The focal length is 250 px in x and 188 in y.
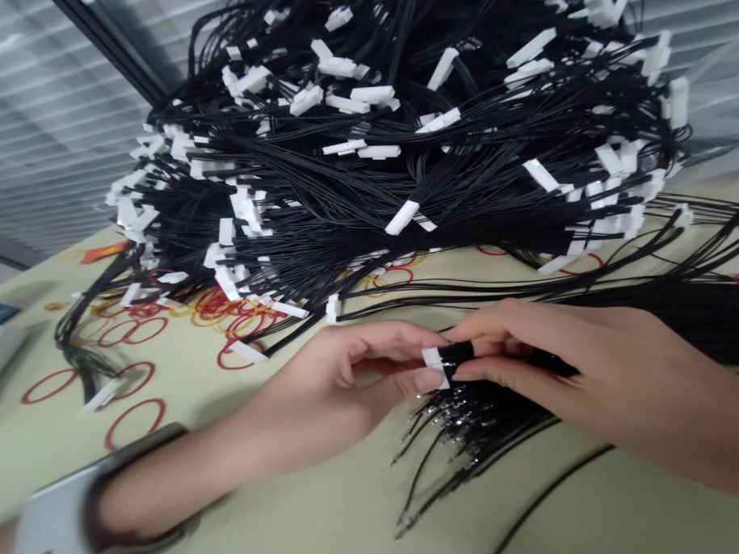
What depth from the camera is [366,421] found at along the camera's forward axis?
4.17 inches

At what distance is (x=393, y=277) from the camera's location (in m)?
0.24

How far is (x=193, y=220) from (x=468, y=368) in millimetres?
330

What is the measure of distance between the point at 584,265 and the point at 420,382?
0.18 metres

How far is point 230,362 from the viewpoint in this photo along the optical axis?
0.21 meters

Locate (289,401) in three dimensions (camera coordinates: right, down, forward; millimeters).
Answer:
(-33, 71, 114)

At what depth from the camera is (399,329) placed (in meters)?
0.14

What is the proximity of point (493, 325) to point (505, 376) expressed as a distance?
41 mm

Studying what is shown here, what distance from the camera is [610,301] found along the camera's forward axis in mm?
144

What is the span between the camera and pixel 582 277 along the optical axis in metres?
0.18

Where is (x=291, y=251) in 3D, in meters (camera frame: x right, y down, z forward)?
(-0.060, -0.027, 0.212)

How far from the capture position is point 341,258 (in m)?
0.22

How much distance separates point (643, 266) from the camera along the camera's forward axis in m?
0.17

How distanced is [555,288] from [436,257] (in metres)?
0.11

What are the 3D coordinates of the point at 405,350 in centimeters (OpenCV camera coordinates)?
(2.2, 6.0, 15.4)

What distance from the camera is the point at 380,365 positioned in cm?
16.1

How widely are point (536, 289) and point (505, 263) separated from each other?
0.141 feet
